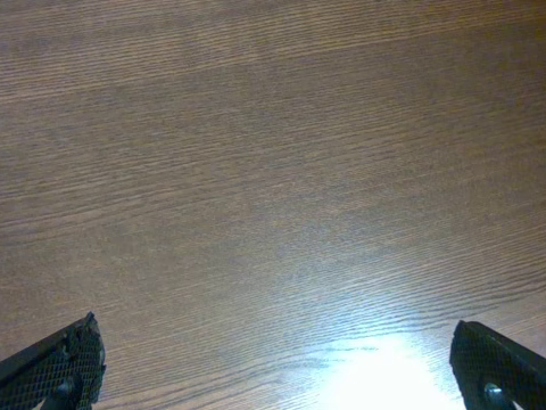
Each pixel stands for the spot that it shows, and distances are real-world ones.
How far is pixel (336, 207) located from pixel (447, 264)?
about 12.7 centimetres
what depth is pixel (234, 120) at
about 30.9 centimetres
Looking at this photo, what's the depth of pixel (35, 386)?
about 7.0 centimetres
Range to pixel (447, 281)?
about 35.2 centimetres
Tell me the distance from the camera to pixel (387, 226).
about 33.8 centimetres
